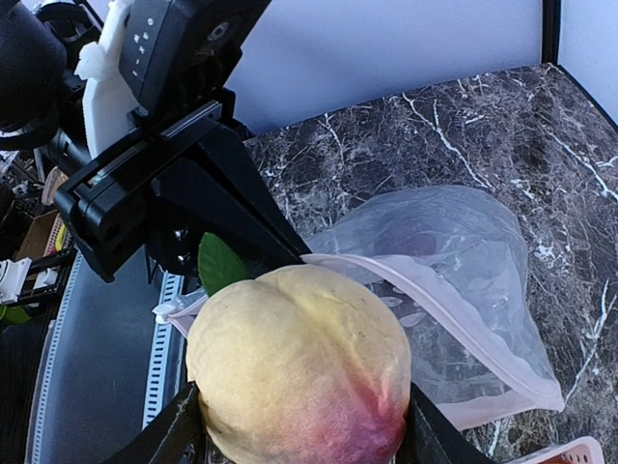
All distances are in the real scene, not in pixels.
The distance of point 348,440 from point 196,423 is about 2 inches.
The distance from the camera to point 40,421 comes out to 19 inches.
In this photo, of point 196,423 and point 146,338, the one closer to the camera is point 196,423.
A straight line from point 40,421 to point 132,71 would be 32 inches long.
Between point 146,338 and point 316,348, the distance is 20 inches.
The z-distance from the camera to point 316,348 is 3 inches.
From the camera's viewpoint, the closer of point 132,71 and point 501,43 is point 132,71.
